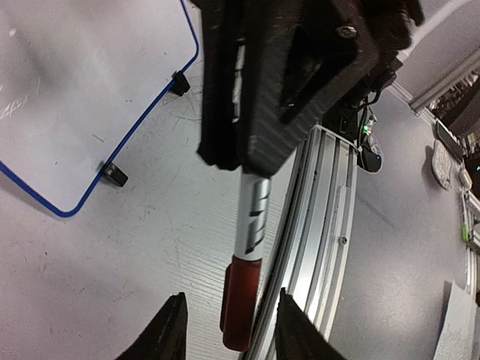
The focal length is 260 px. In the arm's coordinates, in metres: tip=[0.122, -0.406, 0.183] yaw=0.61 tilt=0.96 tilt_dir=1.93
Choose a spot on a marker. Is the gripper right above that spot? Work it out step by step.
Marker: pixel (251, 217)
Going straight down, the gripper lands at: (234, 304)
Gap right in the image ≈ -0.006 m (measured parallel to the ground, though from here the point appears right of the landing spot)
Gap up in the image ≈ 0.027 m
Image right, in the arm's axes = (cos(yaw), sin(yaw)) = (cos(0.61), sin(0.61)) = (0.820, 0.573)
Image up, in the arm's axes = (-sin(yaw), cos(yaw)) = (-0.573, 0.820)
Move = gap right × image right + gap up × image up = -0.006 × (0.820, 0.573) + 0.027 × (-0.573, 0.820) = (-0.020, 0.019) m
Goal = tip + move = (0.122, -0.406) + (-0.020, 0.019) = (0.102, -0.387) m
Distance to move = √((-0.020)² + 0.019²) = 0.028 m
Lined up (within 0.02 m)? 0.028 ≥ 0.02, so no
